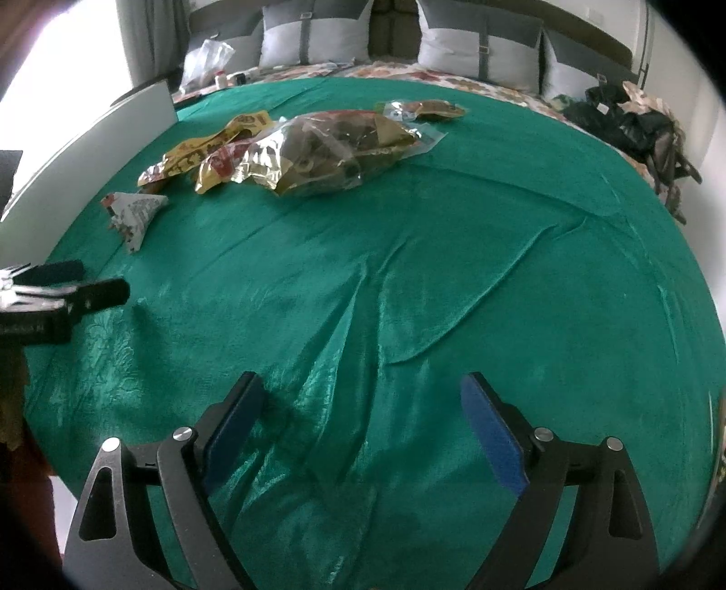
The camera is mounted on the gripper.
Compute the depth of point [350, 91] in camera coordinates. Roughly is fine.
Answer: 369 mm
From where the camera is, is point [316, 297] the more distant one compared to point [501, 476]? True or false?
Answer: True
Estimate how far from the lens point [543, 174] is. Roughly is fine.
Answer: 225 mm
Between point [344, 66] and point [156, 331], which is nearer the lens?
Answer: Point [156, 331]
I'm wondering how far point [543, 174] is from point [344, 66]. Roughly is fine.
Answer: 1059 mm
